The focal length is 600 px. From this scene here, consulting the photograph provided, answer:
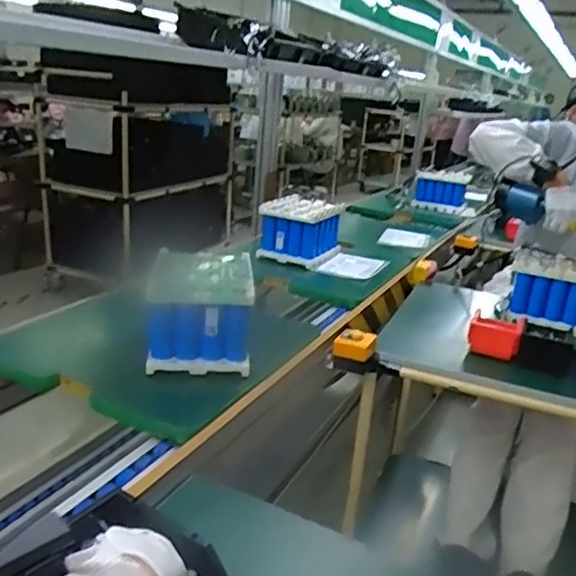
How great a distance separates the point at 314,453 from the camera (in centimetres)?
151.5

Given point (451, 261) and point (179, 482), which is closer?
point (179, 482)

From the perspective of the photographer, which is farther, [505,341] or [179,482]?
[505,341]

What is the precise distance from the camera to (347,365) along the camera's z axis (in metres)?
1.234

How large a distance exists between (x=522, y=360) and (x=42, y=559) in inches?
42.49

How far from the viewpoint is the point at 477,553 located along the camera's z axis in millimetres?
1452

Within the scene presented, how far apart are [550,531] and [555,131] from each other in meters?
1.014

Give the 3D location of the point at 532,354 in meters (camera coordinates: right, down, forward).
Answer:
(0.514, 0.140, 1.252)

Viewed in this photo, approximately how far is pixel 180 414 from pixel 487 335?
67.2 centimetres

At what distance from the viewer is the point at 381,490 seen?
5.819 ft

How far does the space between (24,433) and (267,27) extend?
3.402 ft

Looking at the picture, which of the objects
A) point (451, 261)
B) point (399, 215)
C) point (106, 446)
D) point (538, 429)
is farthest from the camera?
point (399, 215)

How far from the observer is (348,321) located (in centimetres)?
134.0

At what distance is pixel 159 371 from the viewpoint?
1011 millimetres

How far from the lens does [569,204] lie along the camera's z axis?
1433 mm

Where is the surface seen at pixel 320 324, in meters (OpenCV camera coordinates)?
(0.073, 0.082, 1.336)

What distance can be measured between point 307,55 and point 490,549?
132.2 cm

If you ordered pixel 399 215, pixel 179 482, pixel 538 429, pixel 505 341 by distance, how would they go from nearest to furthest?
pixel 179 482 < pixel 505 341 < pixel 538 429 < pixel 399 215

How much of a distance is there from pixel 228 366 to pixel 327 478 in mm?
689

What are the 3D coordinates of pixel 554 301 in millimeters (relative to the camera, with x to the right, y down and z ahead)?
(633, 32, 1416)

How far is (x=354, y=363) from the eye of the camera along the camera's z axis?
122.5 centimetres

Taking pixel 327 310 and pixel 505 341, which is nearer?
pixel 505 341

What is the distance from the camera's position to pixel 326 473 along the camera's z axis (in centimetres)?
156.4
